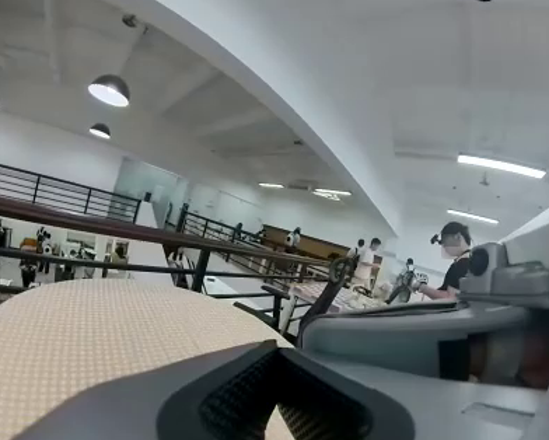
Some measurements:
- viewer distance to the spot at pixel (293, 196): 26.3 feet.
- the spot at pixel (216, 94) depth estimate: 14.9 feet.
- d(the spot at pixel (293, 196), the spot at pixel (140, 370)): 25.6 feet.
- the spot at pixel (216, 94)–the spot at pixel (151, 348) distance: 17.5 feet.
- camera-to-spot at pixel (418, 84) distance: 8.2 feet.
- farthest of the spot at pixel (95, 366) and the spot at pixel (151, 348): The spot at pixel (151, 348).
- farther one between the spot at pixel (383, 60) and the spot at pixel (140, 370): The spot at pixel (383, 60).
